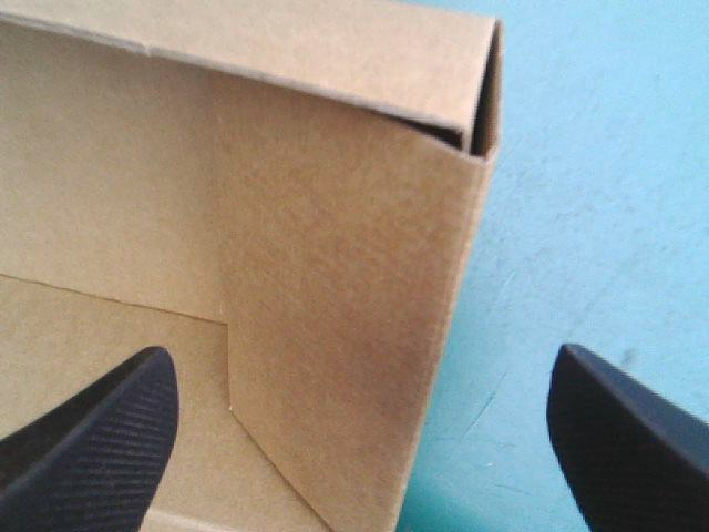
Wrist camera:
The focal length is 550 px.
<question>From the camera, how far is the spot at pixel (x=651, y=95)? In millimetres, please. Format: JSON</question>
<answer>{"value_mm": 286}</answer>
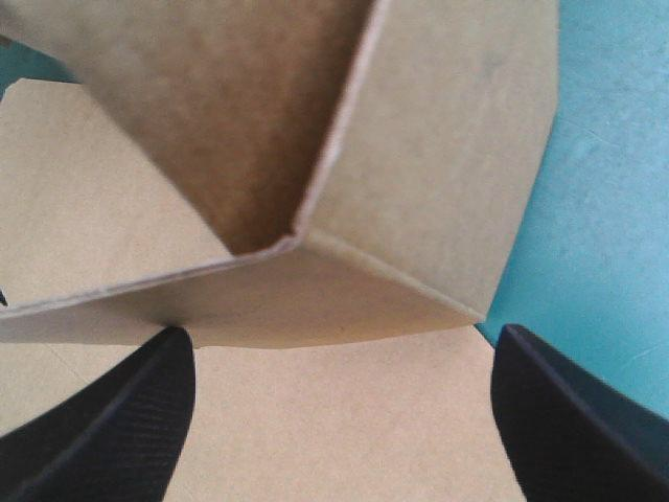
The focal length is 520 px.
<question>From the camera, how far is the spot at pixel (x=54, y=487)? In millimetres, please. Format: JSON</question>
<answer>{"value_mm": 65}</answer>
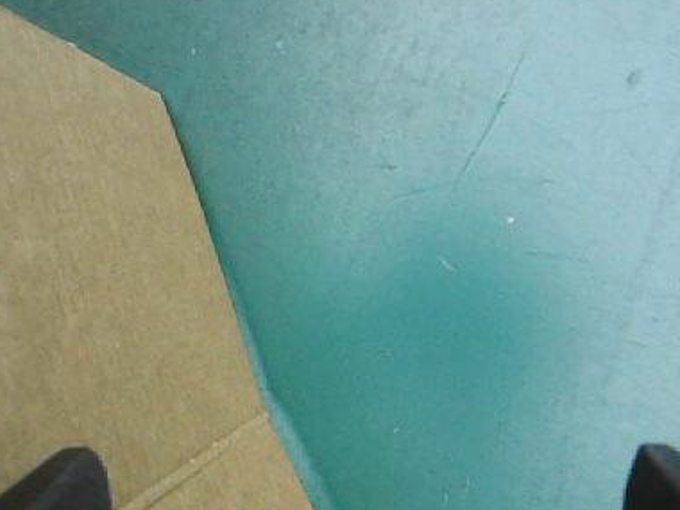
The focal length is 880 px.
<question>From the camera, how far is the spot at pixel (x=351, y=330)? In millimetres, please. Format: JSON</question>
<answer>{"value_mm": 268}</answer>
